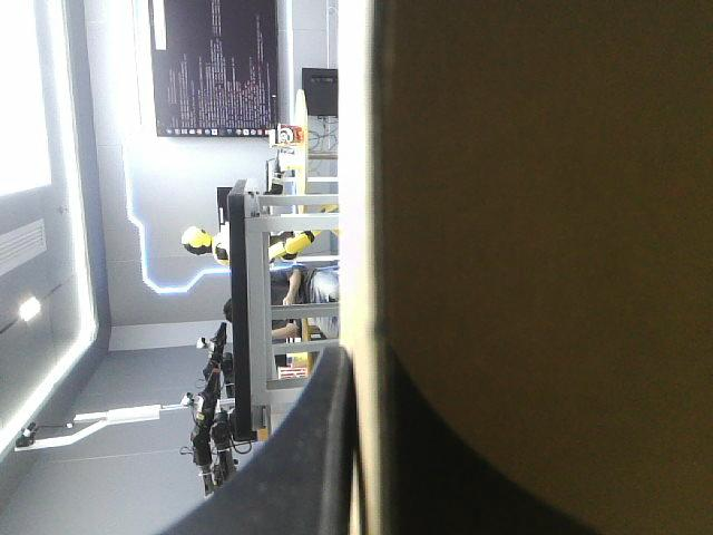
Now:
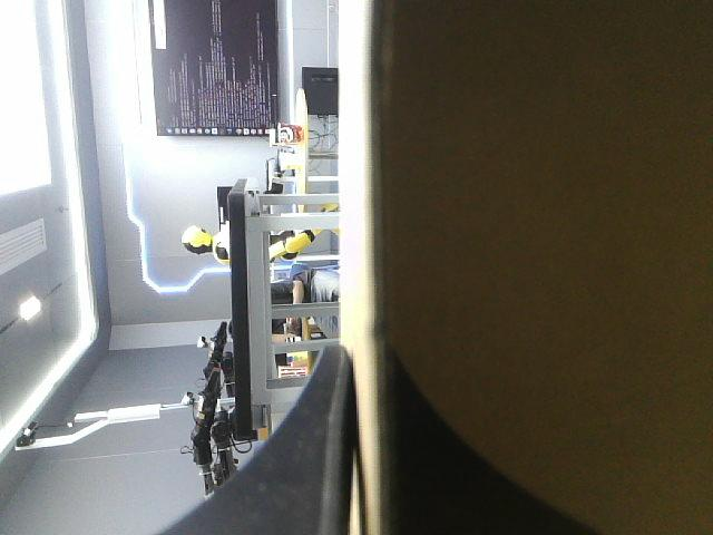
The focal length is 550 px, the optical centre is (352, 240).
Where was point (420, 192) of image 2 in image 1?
[415, 193]
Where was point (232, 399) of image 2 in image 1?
[232, 400]
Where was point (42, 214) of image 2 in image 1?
[43, 215]
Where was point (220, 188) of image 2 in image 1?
[219, 189]
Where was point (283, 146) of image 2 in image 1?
[283, 147]
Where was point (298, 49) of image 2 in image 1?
[297, 50]
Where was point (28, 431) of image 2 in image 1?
[27, 432]
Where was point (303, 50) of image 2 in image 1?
[303, 51]
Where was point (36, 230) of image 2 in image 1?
[36, 230]
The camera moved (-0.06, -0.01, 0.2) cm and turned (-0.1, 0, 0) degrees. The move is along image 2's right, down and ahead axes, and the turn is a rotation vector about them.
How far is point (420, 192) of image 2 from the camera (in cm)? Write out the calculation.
Match in image 1: (415, 193)
Lens distortion: small
Corrected for the turn = (415, 193) rotated by (0.1, 0, 0) degrees = (415, 192)
Parallax in x = 415 - 420 = -5 px, too small to triangulate
Depth by eye ~ 9.8 cm
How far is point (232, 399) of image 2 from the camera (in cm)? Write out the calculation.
Match in image 1: (232, 400)
Lens distortion: small
Corrected for the turn = (232, 400) rotated by (0.1, 0, 0) degrees = (232, 399)
Parallax in x = 232 - 232 = 0 px, too small to triangulate
Depth by eye ~ 197.1 cm
